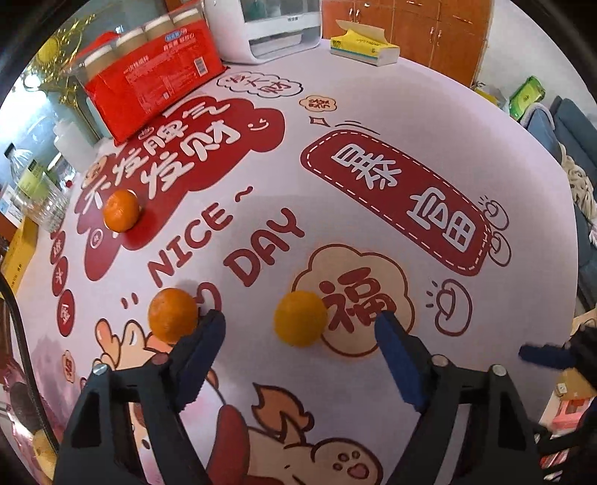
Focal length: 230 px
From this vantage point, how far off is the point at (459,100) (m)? 0.286m
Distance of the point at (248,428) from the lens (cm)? 12.0cm
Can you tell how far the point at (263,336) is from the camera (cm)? 14.8cm
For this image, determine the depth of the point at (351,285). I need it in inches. 6.3in
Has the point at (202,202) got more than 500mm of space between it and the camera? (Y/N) N
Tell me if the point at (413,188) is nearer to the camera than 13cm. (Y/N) N
